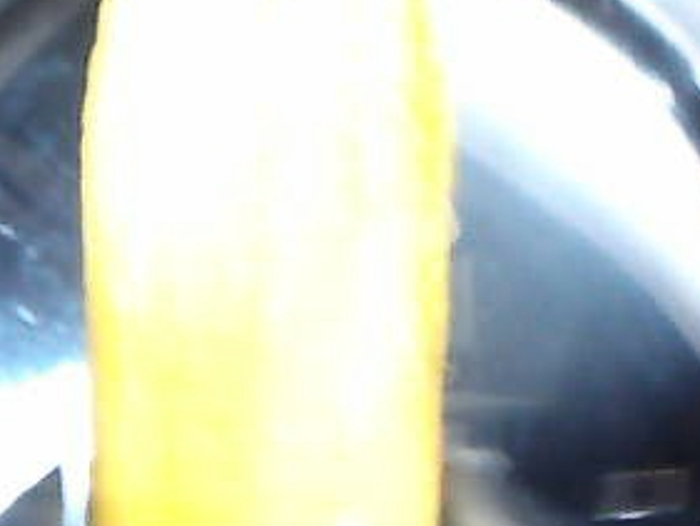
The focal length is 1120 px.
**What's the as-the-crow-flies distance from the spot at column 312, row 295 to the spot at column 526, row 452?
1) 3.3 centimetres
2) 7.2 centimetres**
2

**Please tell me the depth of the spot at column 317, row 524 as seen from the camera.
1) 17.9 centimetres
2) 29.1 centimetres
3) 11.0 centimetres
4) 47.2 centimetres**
3

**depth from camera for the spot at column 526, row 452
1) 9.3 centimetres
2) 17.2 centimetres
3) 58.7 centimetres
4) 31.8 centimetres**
2

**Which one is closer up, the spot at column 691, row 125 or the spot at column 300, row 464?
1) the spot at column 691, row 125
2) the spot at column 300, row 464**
2

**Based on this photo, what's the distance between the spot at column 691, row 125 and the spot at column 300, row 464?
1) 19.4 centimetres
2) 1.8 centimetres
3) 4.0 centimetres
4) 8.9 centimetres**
4

